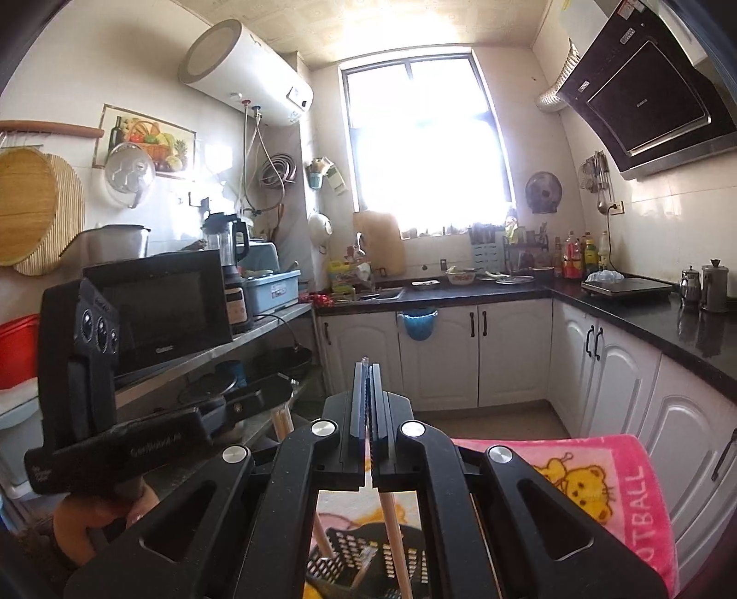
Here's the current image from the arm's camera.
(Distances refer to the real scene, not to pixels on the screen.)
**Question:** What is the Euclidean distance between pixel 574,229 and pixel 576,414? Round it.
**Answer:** Taking depth into account, pixel 574,229 and pixel 576,414 are 127 centimetres apart.

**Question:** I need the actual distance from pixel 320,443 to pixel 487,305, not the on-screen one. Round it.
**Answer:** A string stretched from pixel 320,443 to pixel 487,305 would measure 137 centimetres.

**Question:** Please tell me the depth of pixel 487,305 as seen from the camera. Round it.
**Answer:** The z-distance from the camera to pixel 487,305 is 130 centimetres.

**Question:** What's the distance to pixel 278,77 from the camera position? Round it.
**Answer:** Pixel 278,77 is at a depth of 114 centimetres.

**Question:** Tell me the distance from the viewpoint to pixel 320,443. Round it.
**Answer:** The estimated depth of pixel 320,443 from the camera is 7 centimetres.

